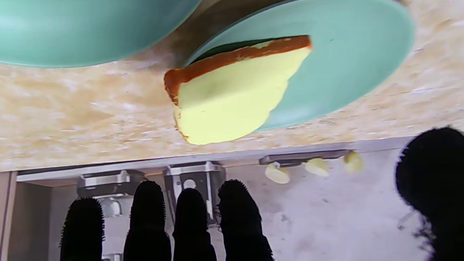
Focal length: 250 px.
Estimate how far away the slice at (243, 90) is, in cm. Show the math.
Real span ≈ 10.2 cm
Edge pixels: (173, 112), (291, 76)
Span in the image = √((291 − 173)² + (112 − 76)²) = 123 px
Depth = focal length × real span ÷ span in the image = 250 × 10.2 ÷ 123 = 20.7 cm
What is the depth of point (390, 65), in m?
0.20
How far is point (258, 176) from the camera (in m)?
0.47
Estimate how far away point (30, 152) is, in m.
0.33
